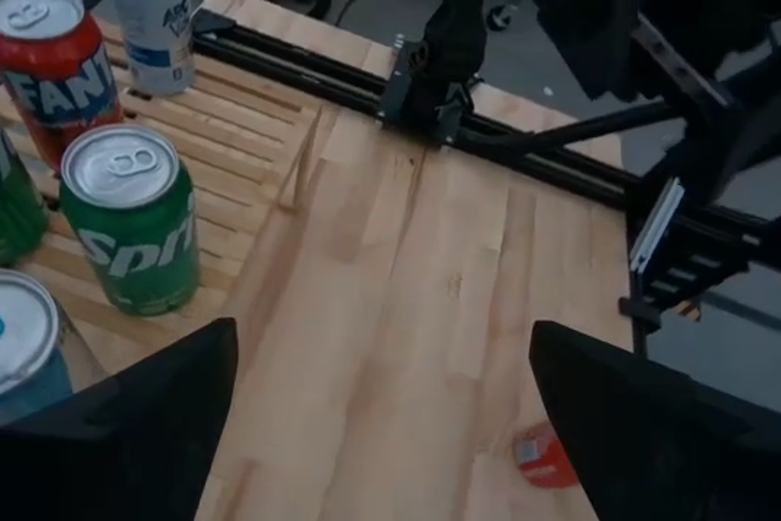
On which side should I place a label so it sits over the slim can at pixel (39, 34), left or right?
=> left
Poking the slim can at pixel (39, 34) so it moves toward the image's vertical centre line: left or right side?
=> left
